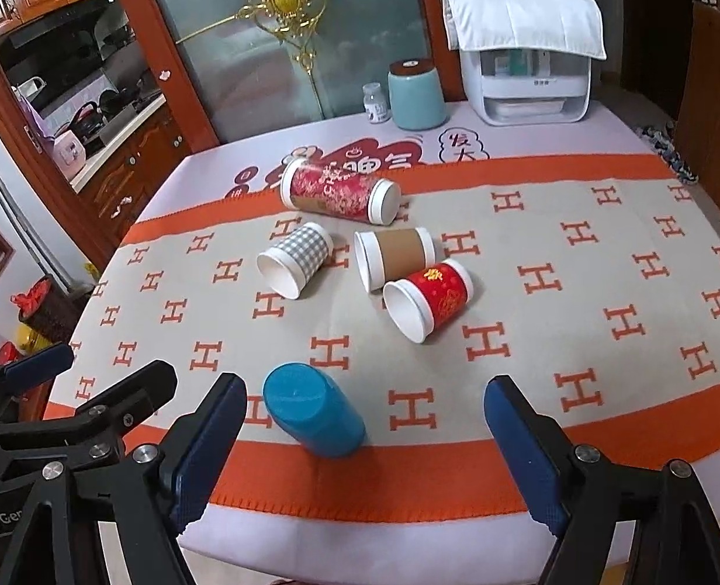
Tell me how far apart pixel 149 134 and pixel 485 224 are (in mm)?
1948

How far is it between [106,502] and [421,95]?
737 mm

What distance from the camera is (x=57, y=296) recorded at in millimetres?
1145

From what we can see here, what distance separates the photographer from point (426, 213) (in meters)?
0.52

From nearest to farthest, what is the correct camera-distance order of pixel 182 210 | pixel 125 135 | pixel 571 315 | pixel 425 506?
pixel 425 506, pixel 571 315, pixel 182 210, pixel 125 135

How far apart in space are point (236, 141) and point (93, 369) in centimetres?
72.8

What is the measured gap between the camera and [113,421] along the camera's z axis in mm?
100

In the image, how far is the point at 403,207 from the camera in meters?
0.54

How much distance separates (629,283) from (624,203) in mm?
173

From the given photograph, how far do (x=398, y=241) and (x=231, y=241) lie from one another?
320 mm

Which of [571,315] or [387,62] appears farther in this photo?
[387,62]

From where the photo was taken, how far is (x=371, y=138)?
707 mm

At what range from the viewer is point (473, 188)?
0.54 metres

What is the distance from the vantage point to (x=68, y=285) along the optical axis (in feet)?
4.37

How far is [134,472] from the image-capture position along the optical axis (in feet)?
0.24

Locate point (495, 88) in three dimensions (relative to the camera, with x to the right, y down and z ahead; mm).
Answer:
(255, -386, 565)

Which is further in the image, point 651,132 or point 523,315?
point 651,132

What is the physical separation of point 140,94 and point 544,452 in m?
2.50

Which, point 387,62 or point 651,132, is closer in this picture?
point 387,62

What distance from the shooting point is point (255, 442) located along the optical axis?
359 mm

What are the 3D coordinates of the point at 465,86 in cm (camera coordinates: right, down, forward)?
(23.2, -45.5, 67.4)

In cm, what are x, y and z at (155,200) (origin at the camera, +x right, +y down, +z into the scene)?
(-52.1, -23.3, 78.6)

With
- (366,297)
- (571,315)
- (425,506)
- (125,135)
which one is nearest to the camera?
(425,506)
